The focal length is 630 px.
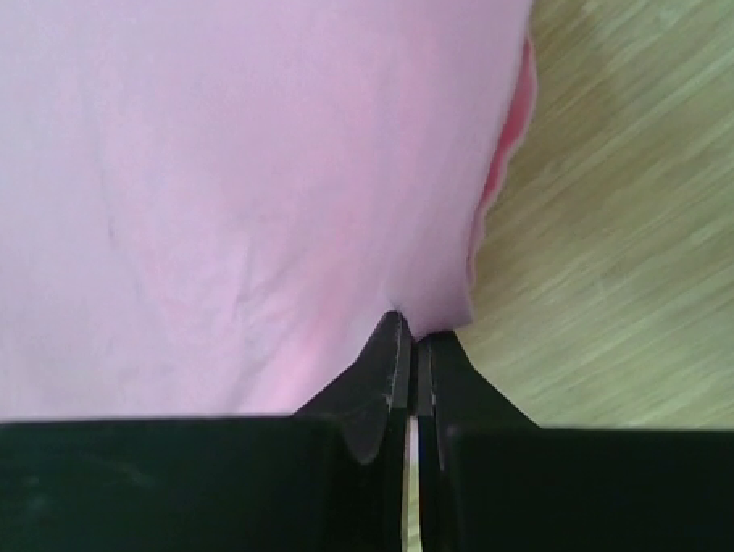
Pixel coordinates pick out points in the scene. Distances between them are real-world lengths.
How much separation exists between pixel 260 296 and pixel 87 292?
121mm

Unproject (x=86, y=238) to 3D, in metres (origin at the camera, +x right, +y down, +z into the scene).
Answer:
(-0.154, -0.021, 0.362)

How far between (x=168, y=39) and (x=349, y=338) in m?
0.161

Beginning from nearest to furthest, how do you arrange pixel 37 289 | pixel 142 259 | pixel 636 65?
1. pixel 636 65
2. pixel 142 259
3. pixel 37 289

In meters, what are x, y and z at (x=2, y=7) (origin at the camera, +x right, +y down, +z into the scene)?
(-0.187, -0.139, 0.337)

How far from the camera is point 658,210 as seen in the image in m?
0.218

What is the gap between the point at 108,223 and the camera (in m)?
0.350

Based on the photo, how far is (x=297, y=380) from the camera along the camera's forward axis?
1.061ft

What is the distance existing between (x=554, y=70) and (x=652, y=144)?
1.73 inches

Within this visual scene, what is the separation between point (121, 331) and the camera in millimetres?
373

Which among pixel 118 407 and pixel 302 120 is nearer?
pixel 302 120

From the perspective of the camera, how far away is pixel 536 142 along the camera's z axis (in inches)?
9.12

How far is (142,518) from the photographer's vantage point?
33 mm

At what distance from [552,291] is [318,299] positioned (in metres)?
0.111

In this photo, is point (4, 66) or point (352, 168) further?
point (4, 66)

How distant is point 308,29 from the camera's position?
260mm

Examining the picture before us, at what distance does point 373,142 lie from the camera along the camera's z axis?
263 millimetres

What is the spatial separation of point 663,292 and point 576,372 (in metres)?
0.049

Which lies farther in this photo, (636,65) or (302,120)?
(302,120)

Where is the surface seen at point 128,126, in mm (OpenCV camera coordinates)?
(-118, -74, 322)

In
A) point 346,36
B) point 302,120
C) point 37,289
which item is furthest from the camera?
point 37,289

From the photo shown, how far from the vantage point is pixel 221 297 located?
330 mm

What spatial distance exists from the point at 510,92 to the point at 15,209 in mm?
299
